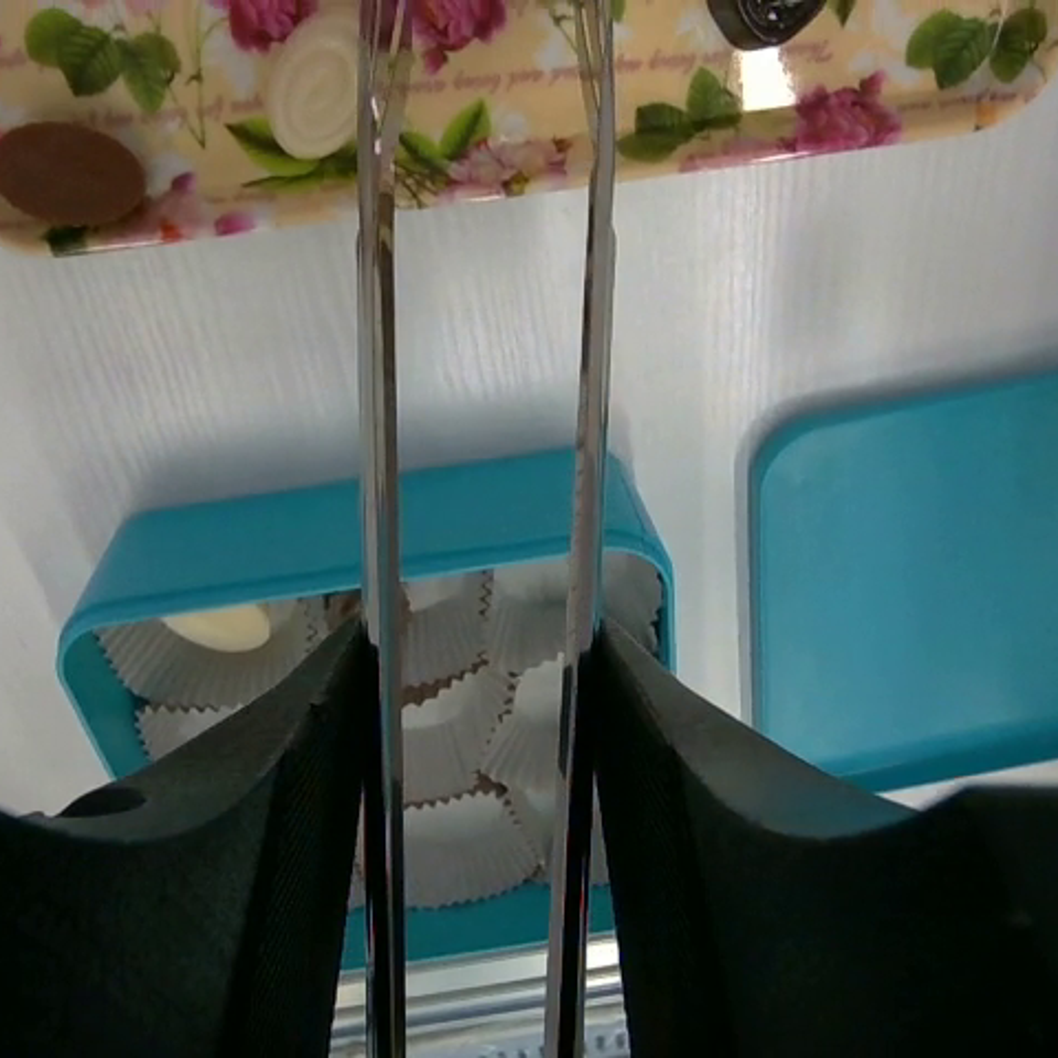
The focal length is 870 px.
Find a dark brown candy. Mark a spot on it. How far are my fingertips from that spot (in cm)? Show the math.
Where the fingertips would meet: at (478, 640), depth ≈ 14.9 cm
Dark brown candy: at (67, 175), depth ≈ 21.6 cm
Ahead = object depth - fingertip depth = 21.6 - 14.9 = 6.7 cm
Right of the fingertips ≈ -10.5 cm
Down from the fingertips ≈ -10.8 cm
Total distance = sqrt(ahead^2 + right^2 + down^2) = sqrt(6.7^2 + (-10.5)^2 + (-10.8)^2) = 16.5 cm
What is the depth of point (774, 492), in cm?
30.3
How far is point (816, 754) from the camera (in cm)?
37.5
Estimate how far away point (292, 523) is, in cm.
27.1
